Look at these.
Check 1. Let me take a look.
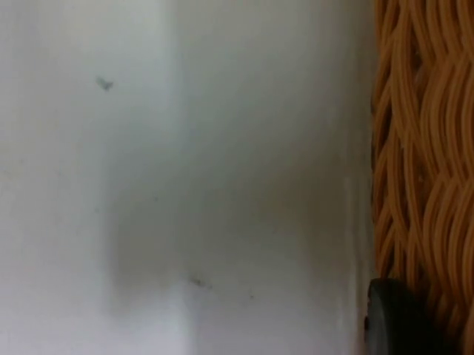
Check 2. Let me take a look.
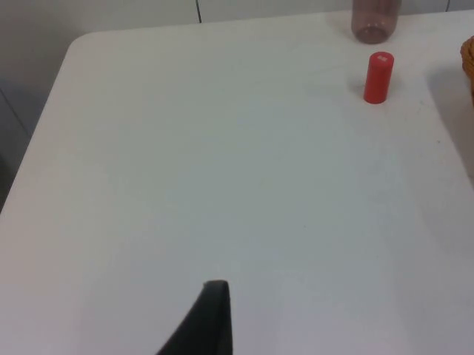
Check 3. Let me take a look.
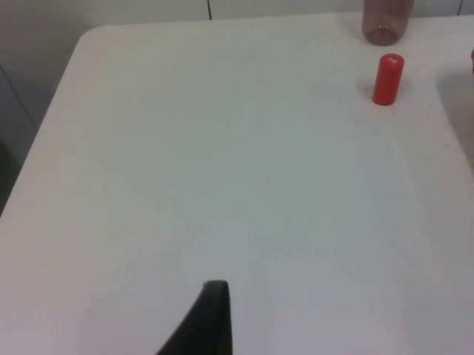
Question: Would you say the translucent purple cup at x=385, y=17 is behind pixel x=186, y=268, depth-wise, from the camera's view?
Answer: yes

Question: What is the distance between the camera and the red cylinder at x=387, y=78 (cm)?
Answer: 57.1

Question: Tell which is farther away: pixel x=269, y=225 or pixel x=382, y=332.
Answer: pixel x=269, y=225

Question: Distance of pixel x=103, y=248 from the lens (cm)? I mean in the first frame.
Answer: 12.2

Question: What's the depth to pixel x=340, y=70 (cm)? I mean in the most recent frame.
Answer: 65.5

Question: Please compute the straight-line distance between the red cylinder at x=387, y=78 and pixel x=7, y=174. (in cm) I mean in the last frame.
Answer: 82.8

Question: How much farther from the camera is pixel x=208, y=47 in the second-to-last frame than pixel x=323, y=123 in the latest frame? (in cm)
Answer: 13.8

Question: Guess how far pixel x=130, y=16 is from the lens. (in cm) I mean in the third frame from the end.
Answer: 11.8

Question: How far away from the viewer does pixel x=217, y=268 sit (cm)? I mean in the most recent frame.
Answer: 45.1

